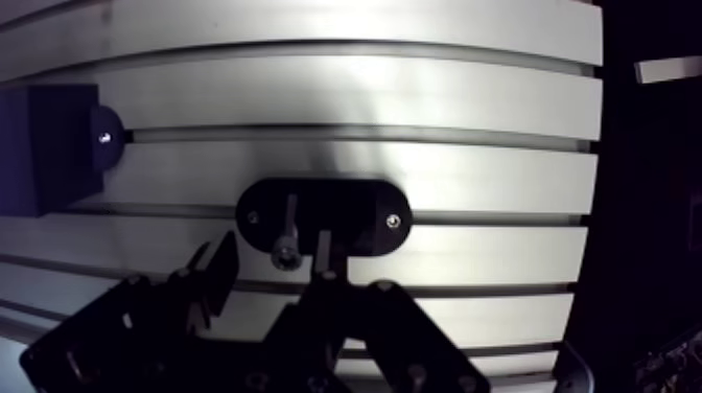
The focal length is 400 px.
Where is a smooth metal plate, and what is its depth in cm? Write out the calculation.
Position in the image: (381, 90)
Edge pixels: (345, 124), (347, 56)
Size in pixels = sqrt((347 - 345)^2 + (124 - 56)^2) = 68 px
Actual size ≈ 4.0 cm
Depth = focal length * actual size / size in pixels = 400 * 4.0 / 68 = 23.5 cm
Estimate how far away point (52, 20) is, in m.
0.211
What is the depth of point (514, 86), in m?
0.217
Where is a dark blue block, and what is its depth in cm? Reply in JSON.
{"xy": [49, 178], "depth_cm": 18.3}
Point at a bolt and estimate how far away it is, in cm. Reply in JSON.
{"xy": [393, 222], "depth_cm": 22.9}
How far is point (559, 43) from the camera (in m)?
0.208
